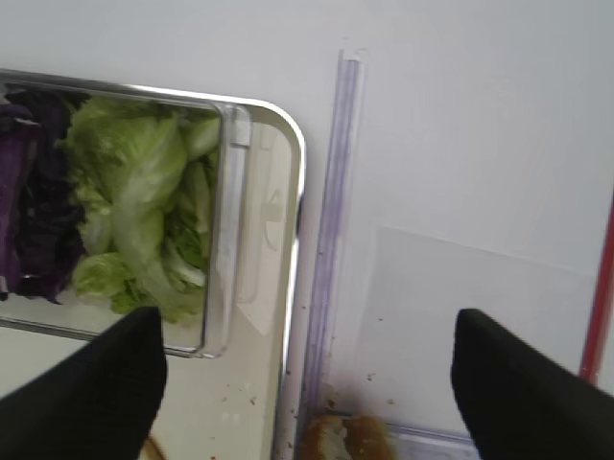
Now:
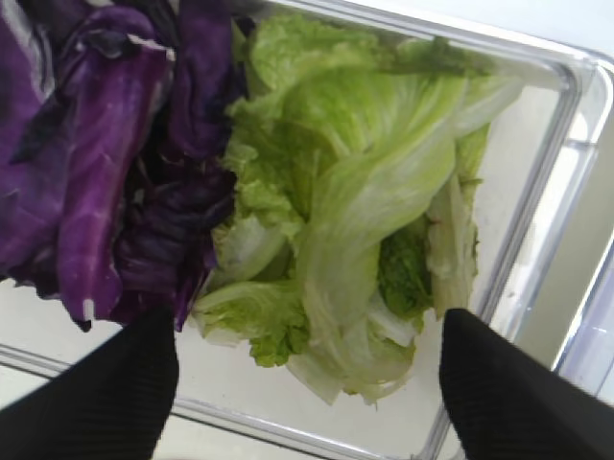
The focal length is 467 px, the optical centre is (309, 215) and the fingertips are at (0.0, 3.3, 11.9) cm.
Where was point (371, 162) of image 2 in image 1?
[136, 165]
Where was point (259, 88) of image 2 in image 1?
[68, 134]
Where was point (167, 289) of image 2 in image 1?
[50, 266]
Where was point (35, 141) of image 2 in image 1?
out of view
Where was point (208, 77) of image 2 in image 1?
[52, 134]
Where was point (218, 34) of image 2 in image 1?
[56, 112]
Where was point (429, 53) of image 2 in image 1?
[150, 107]
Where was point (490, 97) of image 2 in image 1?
[209, 129]
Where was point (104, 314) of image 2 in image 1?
[12, 286]
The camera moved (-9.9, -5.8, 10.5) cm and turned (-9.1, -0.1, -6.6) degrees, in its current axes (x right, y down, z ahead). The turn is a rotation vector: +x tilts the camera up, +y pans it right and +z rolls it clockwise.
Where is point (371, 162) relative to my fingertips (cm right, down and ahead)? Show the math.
Match in image 1: (136, 165)
Lens distortion: small
Without the rotation = (136, 165) rotated by (9.1, 0.1, 6.6) degrees = (143, 68)
Disparity in x = 143 - 371 = -228 px
Pixels from centre = 143 - 309 = -166 px
Depth = (focal length * move right - pixels from centre * move ahead) / disparity = (467 * (-9.9) - (-166) * 10.5) / (-228) = (-4623.3 - (-1743)) / (-228) = -2880.3 / (-228) = 12.6 cm
Right of the camera = (x - centre x) * depth / focal length = (371 - 309) * 12.6 / 467 = 1.7 cm
Down from the camera = (y - centre y) * depth / focal length = (162 - 215) * 12.6 / 467 = -1.4 cm
From the fingertips = (right, down, depth) - fingertips = (1.7, -1.4, 12.6) - (0.0, 3.3, 11.9) = (1.7, -4.7, 0.7) cm
Would closing now pinch that exact spot? no
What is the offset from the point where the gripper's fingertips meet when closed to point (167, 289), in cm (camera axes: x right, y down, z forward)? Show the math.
Match in image 1: (50, 266)
Lens distortion: small
Without the rotation = (50, 266) rotated by (9.1, 0.1, 6.6) degrees = (51, 162)
Disparity in y = 162 - 289 = -127 px
Pixels from centre = 162 - 215 = -53 px
Depth = (focal length * move down - pixels from centre * move ahead) / disparity = (467 * (-5.8) - (-53) * 10.5) / (-127) = (-2708.6 - (-556.5)) / (-127) = -2152.1 / (-127) = 16.9 cm
Right of the camera = (x - centre x) * depth / focal length = (167 - 309) * 16.9 / 467 = -5.1 cm
Down from the camera = (y - centre y) * depth / focal length = (289 - 215) * 16.9 / 467 = 2.7 cm
From the fingertips = (right, down, depth) - fingertips = (-5.1, 2.7, 16.9) - (0.0, 3.3, 11.9) = (-5.1, -0.6, 5.0) cm
Would closing now pinch that exact spot? no
